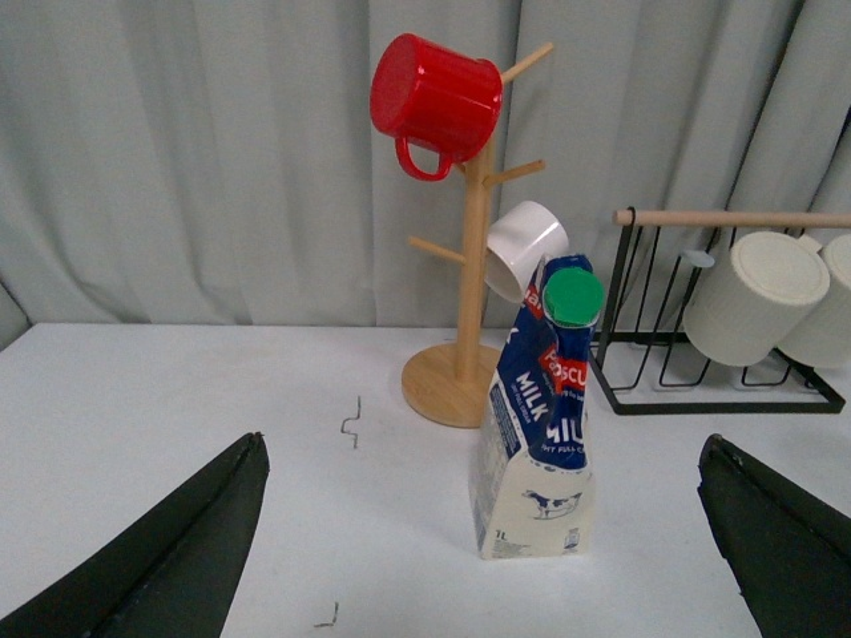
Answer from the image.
Is the green cap seen at (572, 291) less than 9 cm away from the gripper tips or not?
No.

Would the cup seen at (435, 99) remain out ahead of the end effector after it moves 20 cm forward?
Yes.

How far laterally do the gripper fingers have to travel to be aligned with the cup seen at (435, 99) in cm?
left: 0.2

